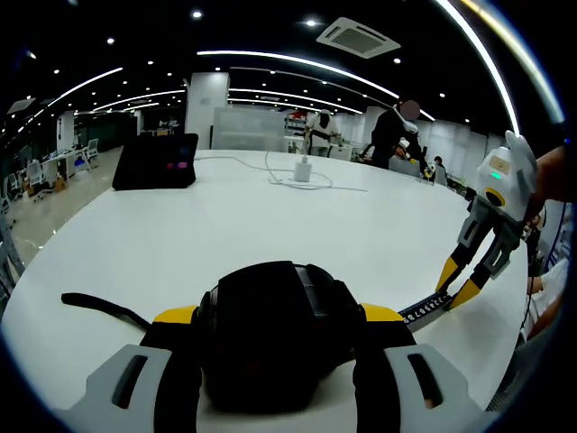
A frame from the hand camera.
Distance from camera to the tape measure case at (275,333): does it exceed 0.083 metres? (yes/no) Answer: no
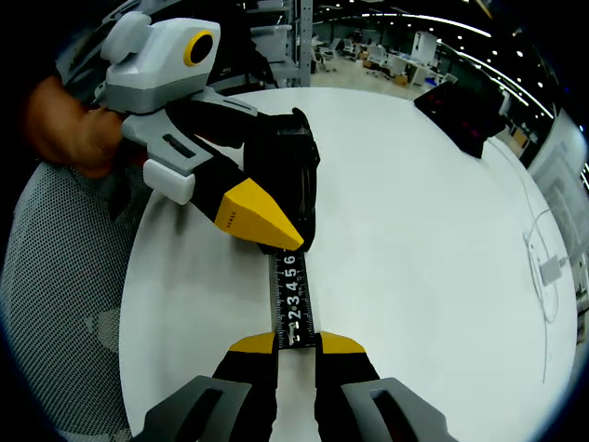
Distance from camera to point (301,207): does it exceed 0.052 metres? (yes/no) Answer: yes
